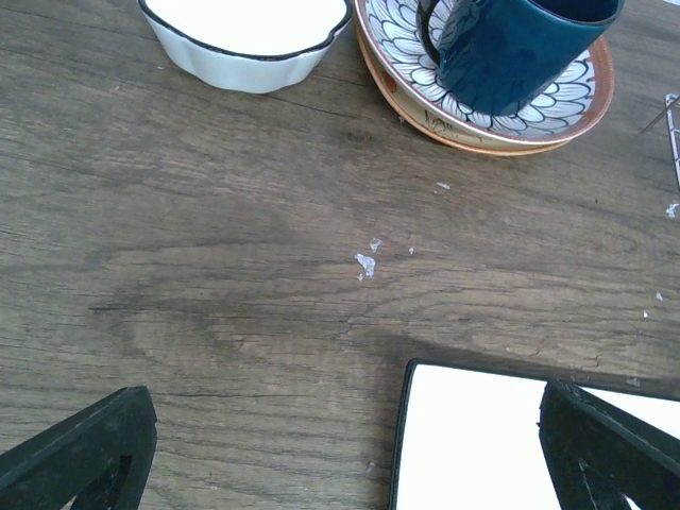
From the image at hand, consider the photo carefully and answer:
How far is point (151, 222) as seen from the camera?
23.5 cm

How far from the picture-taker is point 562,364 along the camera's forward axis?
0.872ft

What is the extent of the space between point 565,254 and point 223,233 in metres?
0.238

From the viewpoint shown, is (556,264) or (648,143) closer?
(556,264)

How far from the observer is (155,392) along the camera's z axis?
0.205 meters

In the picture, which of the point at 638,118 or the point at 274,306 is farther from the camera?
the point at 638,118

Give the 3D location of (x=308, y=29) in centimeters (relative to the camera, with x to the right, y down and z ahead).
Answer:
(-2.5, -15.9, 28.8)

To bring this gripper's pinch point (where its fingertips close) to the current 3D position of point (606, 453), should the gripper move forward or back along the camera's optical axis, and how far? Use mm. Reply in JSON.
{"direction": "back", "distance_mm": 24}

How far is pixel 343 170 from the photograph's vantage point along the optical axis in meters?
0.280

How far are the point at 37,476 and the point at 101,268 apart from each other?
0.182m

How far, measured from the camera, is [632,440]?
65 millimetres

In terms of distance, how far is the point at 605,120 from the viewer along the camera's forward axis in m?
0.367

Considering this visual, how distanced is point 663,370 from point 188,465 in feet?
1.008

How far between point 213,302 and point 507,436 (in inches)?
7.08

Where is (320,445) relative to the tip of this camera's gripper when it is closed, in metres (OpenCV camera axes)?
(-0.013, 0.062, 0.119)

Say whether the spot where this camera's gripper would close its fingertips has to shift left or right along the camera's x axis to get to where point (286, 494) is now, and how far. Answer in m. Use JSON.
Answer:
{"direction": "left", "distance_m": 0.029}

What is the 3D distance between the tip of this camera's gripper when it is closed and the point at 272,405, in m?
0.133

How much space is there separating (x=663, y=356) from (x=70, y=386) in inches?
14.40

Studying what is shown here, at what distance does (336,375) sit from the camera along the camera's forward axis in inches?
9.02

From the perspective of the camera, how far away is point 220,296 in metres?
0.230

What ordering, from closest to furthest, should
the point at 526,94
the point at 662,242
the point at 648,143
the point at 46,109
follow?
the point at 46,109
the point at 526,94
the point at 662,242
the point at 648,143

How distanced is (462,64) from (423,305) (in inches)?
6.44

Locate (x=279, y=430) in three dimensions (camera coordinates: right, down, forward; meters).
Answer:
(-0.033, 0.088, 0.212)

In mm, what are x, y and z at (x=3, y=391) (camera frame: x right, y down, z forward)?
(-157, 61, 190)

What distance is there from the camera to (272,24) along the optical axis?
300 millimetres

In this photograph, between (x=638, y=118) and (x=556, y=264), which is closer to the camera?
(x=556, y=264)

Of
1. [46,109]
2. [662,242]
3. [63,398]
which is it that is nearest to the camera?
[63,398]
